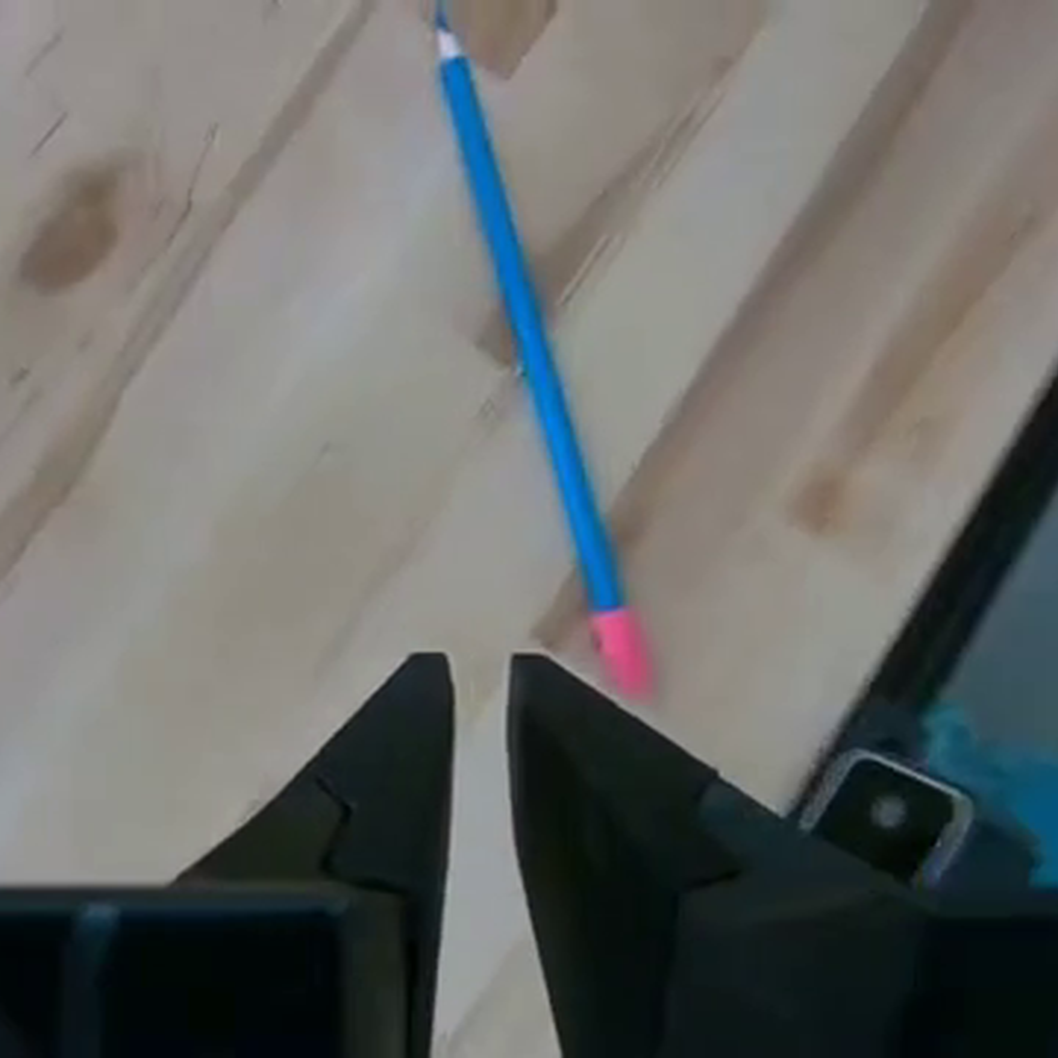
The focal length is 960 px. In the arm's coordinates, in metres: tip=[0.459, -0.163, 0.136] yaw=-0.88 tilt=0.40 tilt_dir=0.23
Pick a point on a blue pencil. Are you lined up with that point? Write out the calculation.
Blue pencil: pixel (524, 336)
Going straight down, the gripper lands at: (347, 614)
Error right in the picture ≈ 0.046 m
Error up in the picture ≈ 0.073 m
Picture right, in the arm's axes = (cos(yaw), sin(yaw)) = (cos(-0.88), sin(-0.88)) = (0.637, -0.771)
Picture up, in the arm's axes = (-sin(yaw), cos(yaw)) = (0.771, 0.637)
Move = error right × picture right + error up × picture up = 0.046 × (0.637, -0.771) + 0.073 × (0.771, 0.637) = (0.086, 0.011) m
New position = tip + move = (0.459, -0.163) + (0.086, 0.011) = (0.545, -0.152) m
Distance to move = √(0.086² + 0.011²) = 0.087 m
Lined up (within 0.02 m)? 0.087 ≥ 0.02, so no
